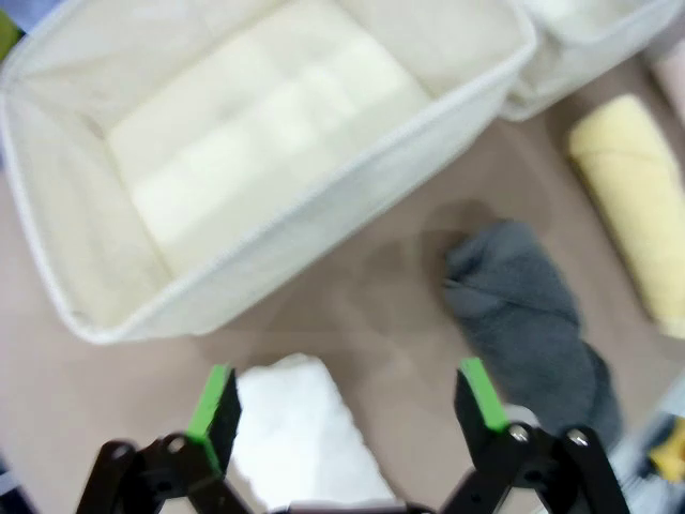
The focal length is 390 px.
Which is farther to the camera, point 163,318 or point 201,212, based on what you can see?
point 201,212

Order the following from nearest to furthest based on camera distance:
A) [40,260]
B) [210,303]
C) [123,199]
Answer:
1. [40,260]
2. [210,303]
3. [123,199]

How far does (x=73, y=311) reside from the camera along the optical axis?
0.153 meters

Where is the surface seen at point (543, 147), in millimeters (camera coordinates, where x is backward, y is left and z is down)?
(-293, -174, -100)

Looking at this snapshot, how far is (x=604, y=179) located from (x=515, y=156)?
0.078 meters

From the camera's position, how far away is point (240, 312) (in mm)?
282

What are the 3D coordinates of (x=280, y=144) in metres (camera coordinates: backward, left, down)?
(-0.292, 0.047, -0.093)

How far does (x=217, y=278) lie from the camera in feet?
0.551

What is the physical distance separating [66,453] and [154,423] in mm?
120

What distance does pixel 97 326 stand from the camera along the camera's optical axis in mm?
162

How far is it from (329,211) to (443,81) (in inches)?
6.16

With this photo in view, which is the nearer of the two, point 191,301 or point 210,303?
point 191,301

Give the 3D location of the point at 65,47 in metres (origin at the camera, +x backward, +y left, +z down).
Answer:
(-0.188, 0.191, -0.149)

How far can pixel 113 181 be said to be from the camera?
0.910 ft

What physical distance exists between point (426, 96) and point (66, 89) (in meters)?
0.284

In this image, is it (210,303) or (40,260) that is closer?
(40,260)

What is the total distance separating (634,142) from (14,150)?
41.9cm

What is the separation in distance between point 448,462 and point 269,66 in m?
0.361

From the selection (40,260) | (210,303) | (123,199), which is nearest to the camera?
(40,260)

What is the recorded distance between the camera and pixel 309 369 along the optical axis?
0.228 meters

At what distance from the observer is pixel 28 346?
284 mm

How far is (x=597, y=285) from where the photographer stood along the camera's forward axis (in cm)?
28.6

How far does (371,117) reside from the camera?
0.957 ft
